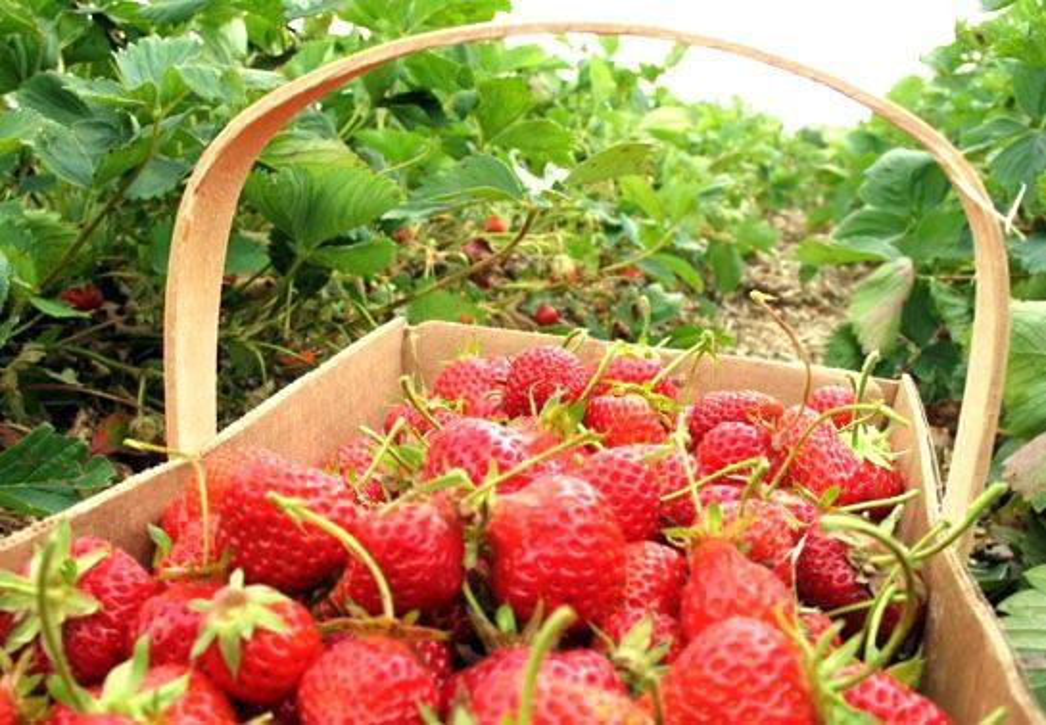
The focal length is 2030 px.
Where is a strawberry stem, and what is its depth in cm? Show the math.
Pixel: (54, 626)
Edges: (48, 537), (77, 710)
Span in pixels = √((77 - 48)² + (710 - 537)²) = 175 px
True span ≈ 3.9 cm
Distance from the camera = focal length × true span / span in pixels = 2030 × 3.9 / 175 = 45.2 cm
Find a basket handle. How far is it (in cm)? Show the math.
Pixel: (302, 91)
Edges: (175, 223), (1004, 263)
Span in pixels = √((1004 - 175)² + (263 - 223)²) = 830 px
True span ≈ 24.6 cm
Distance from the camera = focal length × true span / span in pixels = 2030 × 24.6 / 830 = 60.2 cm
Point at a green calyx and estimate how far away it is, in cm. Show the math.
Pixel: (237, 618)
Edges: (192, 656), (275, 589)
Span in pixels = √((275 - 192)² + (656 - 589)²) = 107 px
True span ≈ 2.5 cm
Distance from the camera = focal length × true span / span in pixels = 2030 × 2.5 / 107 = 47.4 cm
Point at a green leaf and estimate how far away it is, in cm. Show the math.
Pixel: (321, 200)
Edges: (252, 202), (398, 198)
Span in pixels = √((398 - 252)² + (202 - 198)²) = 146 px
True span ≈ 5.4 cm
Distance from the camera = focal length × true span / span in pixels = 2030 × 5.4 / 146 = 75.1 cm
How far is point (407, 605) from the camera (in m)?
0.492
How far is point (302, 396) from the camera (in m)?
0.647
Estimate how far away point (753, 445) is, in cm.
60.3
